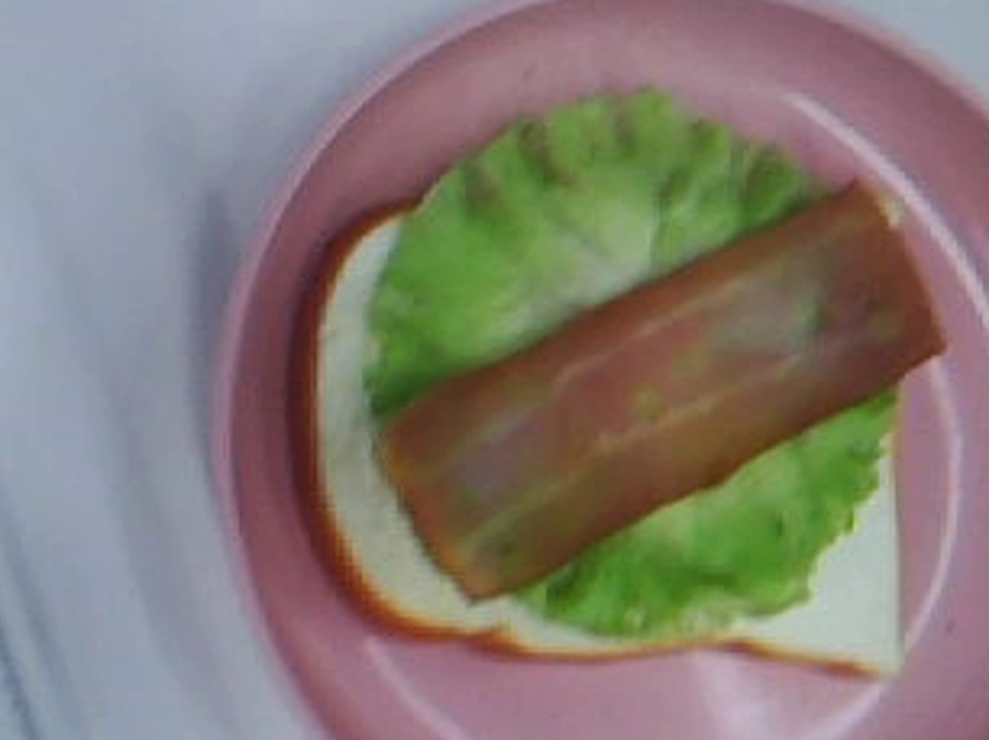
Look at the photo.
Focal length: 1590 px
Longest side of the bacon strip — how long? No need to be exact.
5 inches

